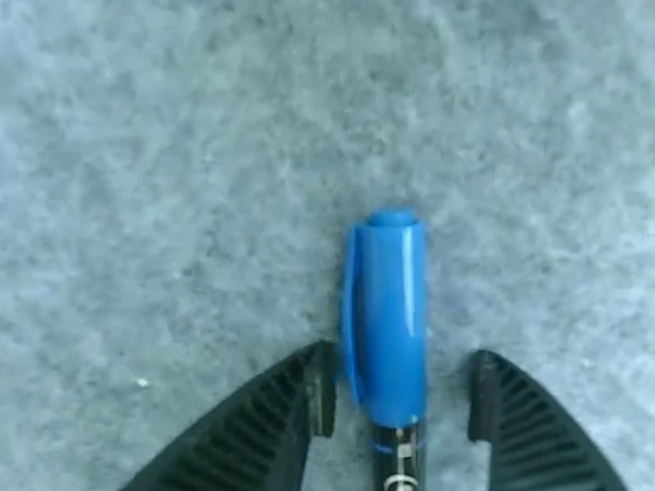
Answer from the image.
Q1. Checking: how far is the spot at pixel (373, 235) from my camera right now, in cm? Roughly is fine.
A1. Roughly 10 cm from the viewpoint.

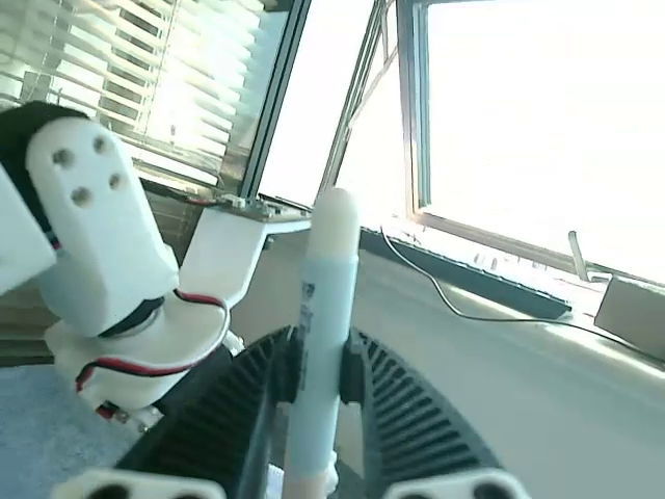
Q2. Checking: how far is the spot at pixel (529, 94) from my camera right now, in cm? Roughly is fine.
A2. Roughly 78 cm from the viewpoint.

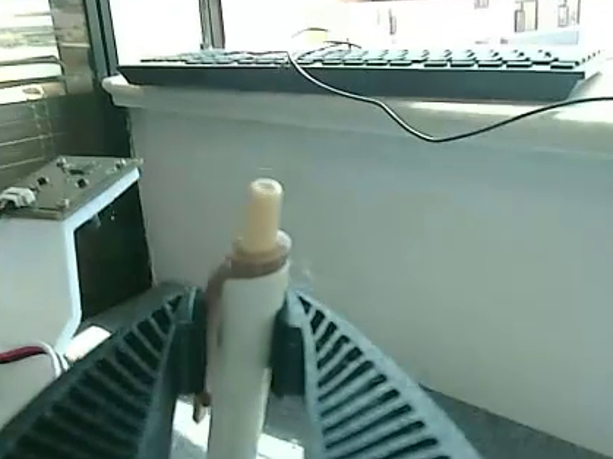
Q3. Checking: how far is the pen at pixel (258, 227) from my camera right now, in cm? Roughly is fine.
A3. Roughly 11 cm from the viewpoint.

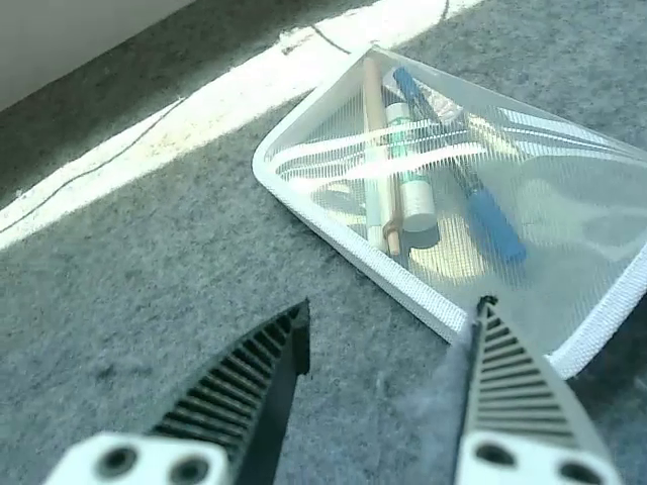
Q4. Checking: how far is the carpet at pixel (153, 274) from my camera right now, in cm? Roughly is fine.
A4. Roughly 30 cm from the viewpoint.

